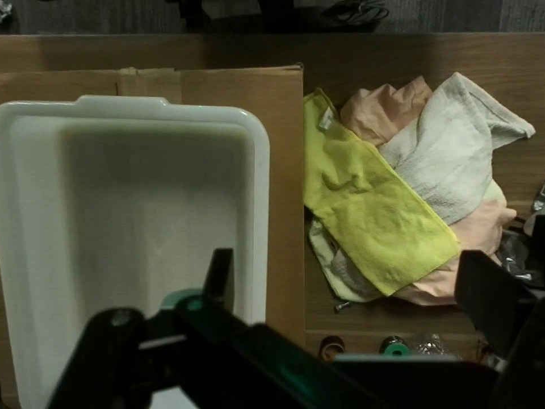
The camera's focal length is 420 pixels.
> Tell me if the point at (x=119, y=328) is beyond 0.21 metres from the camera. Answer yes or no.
No.
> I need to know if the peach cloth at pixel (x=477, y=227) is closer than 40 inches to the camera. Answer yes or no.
Yes.
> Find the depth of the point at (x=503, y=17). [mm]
1275
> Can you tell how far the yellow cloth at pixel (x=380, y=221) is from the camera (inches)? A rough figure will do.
27
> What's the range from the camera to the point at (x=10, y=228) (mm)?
423
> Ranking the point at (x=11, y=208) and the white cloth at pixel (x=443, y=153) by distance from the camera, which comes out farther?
white cloth at pixel (x=443, y=153)
